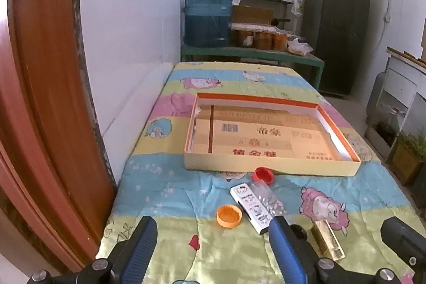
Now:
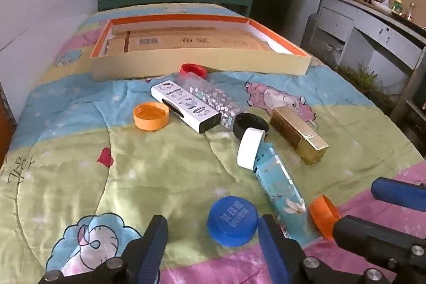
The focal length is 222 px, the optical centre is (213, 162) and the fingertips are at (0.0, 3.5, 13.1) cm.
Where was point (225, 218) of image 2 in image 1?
out of view
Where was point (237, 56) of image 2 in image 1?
[299, 164]
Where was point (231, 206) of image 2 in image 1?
out of view
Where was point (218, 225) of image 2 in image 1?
out of view
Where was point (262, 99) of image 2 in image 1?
[311, 206]
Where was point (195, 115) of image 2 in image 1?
[259, 222]
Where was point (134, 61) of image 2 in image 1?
[218, 160]
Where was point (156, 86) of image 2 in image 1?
[234, 188]
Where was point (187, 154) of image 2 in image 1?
[248, 251]
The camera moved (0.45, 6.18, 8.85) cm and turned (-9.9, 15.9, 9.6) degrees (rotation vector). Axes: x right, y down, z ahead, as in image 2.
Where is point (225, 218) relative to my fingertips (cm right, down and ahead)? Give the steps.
Match in image 1: out of view, so can't triangulate
Estimated depth ≈ 11.9 cm
Right of the camera = (x − centre x) × depth ÷ focal length = (225 − 213) × 11.9 ÷ 222 = 0.6 cm
Down from the camera = (y − centre y) × depth ÷ focal length = (218 − 162) × 11.9 ÷ 222 = 3.0 cm
Offset = (right, down, depth) − fingertips = (0.6, 3.0, 11.9) − (0.0, 3.5, 13.1) = (0.6, -0.5, -1.2) cm
Between the fingers? yes
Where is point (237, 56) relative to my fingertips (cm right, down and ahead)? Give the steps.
Match in image 1: (299, 164)
Lens distortion: too large to triangulate
Estimated depth ≈ 25.0 cm
Right of the camera ≈ 3.0 cm
Down from the camera ≈ -13.0 cm
Offset = (right, down, depth) − fingertips = (3.0, -13.0, 25.0) − (0.0, 3.5, 13.1) = (3.0, -16.5, 11.9) cm
Between the fingers? no
